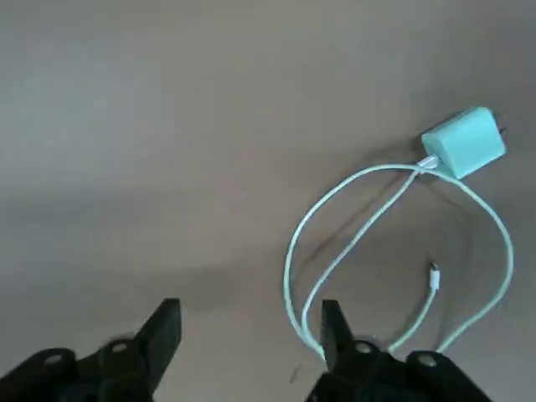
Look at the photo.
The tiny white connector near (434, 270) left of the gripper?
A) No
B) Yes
A) No
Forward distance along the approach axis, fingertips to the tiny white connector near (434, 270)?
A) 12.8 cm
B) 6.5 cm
A) 12.8 cm
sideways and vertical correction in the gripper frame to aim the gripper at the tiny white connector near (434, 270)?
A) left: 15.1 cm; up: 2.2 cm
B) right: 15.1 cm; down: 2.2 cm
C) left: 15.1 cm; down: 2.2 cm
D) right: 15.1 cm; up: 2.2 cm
B) right: 15.1 cm; down: 2.2 cm
